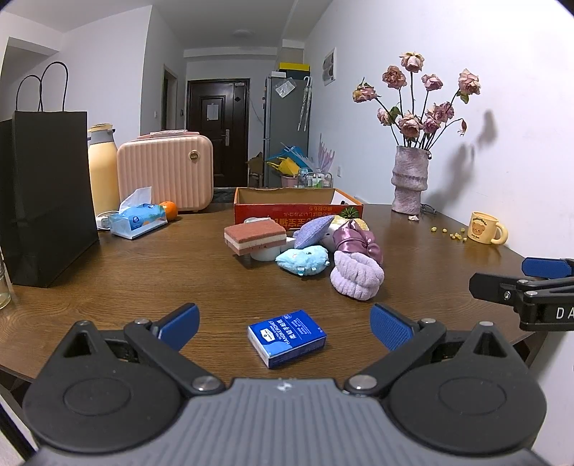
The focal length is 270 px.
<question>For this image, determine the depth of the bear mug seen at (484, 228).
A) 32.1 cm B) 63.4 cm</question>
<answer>B)</answer>
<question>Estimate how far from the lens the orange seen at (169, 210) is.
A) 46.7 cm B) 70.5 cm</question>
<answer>B)</answer>
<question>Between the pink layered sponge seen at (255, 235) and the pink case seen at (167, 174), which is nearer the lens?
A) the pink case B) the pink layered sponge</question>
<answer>B)</answer>
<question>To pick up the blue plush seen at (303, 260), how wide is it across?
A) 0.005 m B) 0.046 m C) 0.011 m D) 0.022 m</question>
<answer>B)</answer>
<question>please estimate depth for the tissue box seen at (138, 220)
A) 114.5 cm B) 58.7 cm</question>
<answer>B)</answer>
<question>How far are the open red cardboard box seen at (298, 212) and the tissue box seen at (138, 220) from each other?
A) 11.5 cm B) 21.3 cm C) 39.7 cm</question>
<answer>C)</answer>
